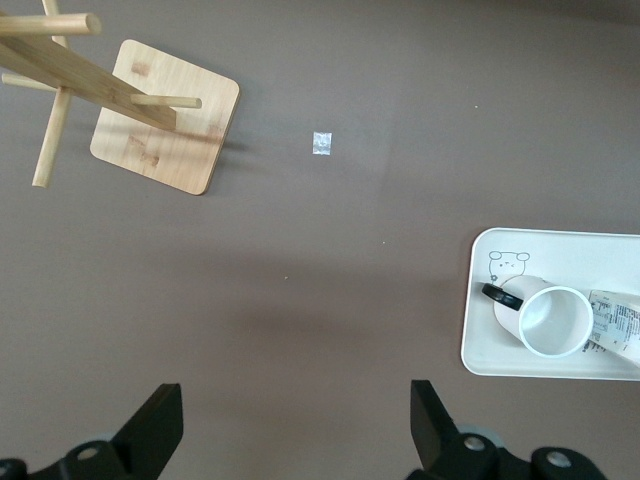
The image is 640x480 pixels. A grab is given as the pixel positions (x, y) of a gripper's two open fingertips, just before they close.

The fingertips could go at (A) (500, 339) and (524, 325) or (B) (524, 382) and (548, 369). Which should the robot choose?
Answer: A

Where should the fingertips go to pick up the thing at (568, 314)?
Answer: [[514, 349], [525, 330]]

